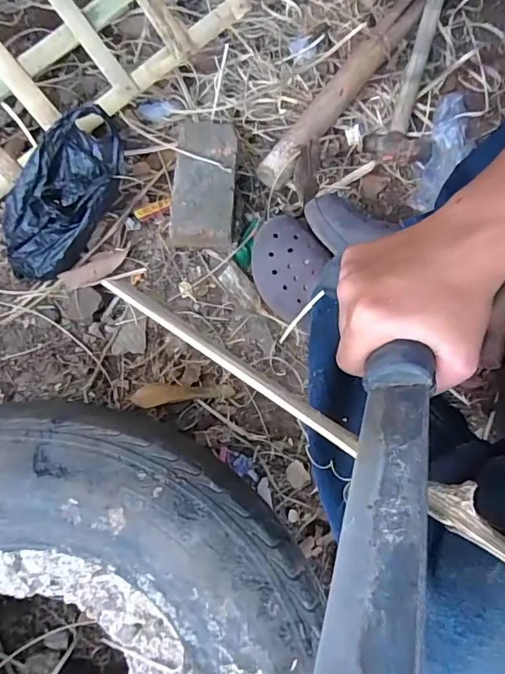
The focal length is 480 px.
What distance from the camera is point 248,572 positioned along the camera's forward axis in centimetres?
39.5

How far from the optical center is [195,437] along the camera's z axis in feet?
2.013

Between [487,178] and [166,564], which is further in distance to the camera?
[166,564]

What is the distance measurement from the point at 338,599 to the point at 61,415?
325mm

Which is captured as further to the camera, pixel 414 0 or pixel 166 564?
pixel 414 0

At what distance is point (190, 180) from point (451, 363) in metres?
0.483

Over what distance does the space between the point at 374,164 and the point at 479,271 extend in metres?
0.510

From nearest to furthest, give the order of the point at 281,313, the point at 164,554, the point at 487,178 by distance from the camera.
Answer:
the point at 487,178
the point at 164,554
the point at 281,313

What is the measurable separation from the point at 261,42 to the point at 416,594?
0.809m

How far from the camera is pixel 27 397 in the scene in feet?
2.097

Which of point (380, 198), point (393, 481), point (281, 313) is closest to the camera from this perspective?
point (393, 481)

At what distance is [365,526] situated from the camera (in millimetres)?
214

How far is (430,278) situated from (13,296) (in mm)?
591

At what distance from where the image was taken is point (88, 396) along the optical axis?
0.634 meters

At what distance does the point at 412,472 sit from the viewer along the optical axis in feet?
0.730

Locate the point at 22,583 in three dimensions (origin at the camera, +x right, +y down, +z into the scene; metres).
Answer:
(-0.205, 0.219, 0.439)

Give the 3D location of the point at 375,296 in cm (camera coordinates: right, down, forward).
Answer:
(6.7, -2.2, 26.2)

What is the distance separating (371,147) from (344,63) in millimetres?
154

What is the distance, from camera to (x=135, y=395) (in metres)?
0.625

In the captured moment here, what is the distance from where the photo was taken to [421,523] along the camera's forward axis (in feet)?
0.674

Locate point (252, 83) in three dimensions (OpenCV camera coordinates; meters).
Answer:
(0.001, -0.397, 0.749)

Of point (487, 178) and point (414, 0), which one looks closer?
point (487, 178)

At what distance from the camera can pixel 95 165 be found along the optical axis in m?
0.652
